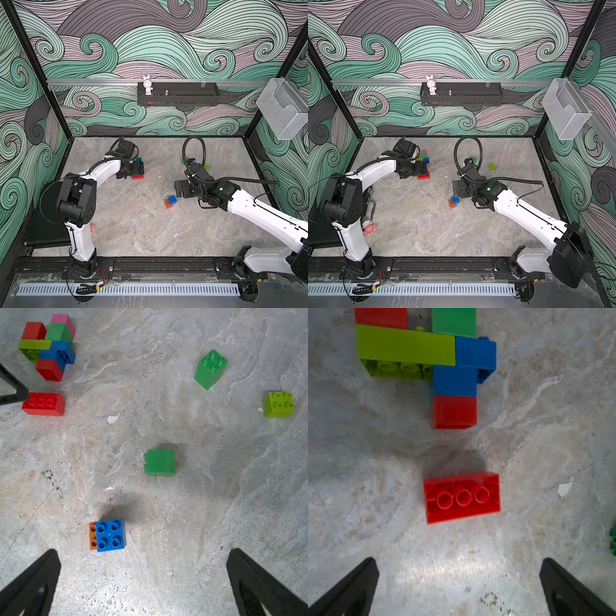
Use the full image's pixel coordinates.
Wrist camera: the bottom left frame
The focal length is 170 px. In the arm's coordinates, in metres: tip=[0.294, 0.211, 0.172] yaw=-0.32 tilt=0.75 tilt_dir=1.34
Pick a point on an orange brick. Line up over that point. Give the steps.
Orange brick: at (93, 536)
Going straight down, the gripper lands at: (150, 531)
Offset right in the picture ≈ -0.072 m
Offset up in the picture ≈ -0.004 m
Picture right, in the arm's axes = (cos(yaw), sin(yaw)) = (cos(-0.32), sin(-0.32)) = (0.949, -0.315)
Picture up, in the arm's axes = (-sin(yaw), cos(yaw)) = (0.315, 0.949)
Move = offset right · picture right + offset up · picture up = -0.072 · (0.949, -0.315) + (-0.004) · (0.315, 0.949) = (-0.070, 0.019) m
New position = tip + move = (0.294, 0.211) + (-0.070, 0.019) = (0.224, 0.230) m
Distance to move = √((-0.070)² + 0.019²) = 0.073 m
Lined up already (within 0.02 m)? 0.073 ≥ 0.02, so no
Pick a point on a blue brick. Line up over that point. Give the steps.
Blue brick: at (110, 538)
Going straight down, the gripper lands at: (150, 531)
Offset right in the picture ≈ -0.045 m
Offset up in the picture ≈ -0.003 m
Picture right, in the arm's axes = (cos(yaw), sin(yaw)) = (cos(-0.32), sin(-0.32)) = (0.949, -0.315)
Picture up, in the arm's axes = (-sin(yaw), cos(yaw)) = (0.315, 0.949)
Move = offset right · picture right + offset up · picture up = -0.045 · (0.949, -0.315) + (-0.003) · (0.315, 0.949) = (-0.044, 0.011) m
New position = tip + move = (0.294, 0.211) + (-0.044, 0.011) = (0.250, 0.222) m
Distance to move = √((-0.044)² + 0.011²) = 0.045 m
Lined up already (within 0.02 m)? 0.045 ≥ 0.02, so no
